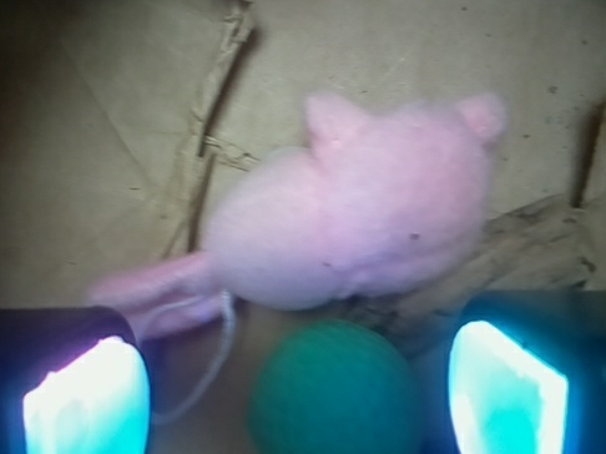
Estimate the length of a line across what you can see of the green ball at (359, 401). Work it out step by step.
True span: about 3.7 cm
Edges: (251, 401), (419, 401)
Span in the image = 419 - 251 = 168 px
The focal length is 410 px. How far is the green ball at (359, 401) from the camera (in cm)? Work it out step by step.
Distance = focal length * true span / span in the image = 410 * 3.7 / 168 = 9.0 cm
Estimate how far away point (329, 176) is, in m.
0.08
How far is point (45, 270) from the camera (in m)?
0.12
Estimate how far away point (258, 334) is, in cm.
11.2
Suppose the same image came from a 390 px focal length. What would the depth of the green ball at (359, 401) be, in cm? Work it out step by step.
Distance = focal length * true span / span in the image = 390 * 3.7 / 168 = 8.6 cm
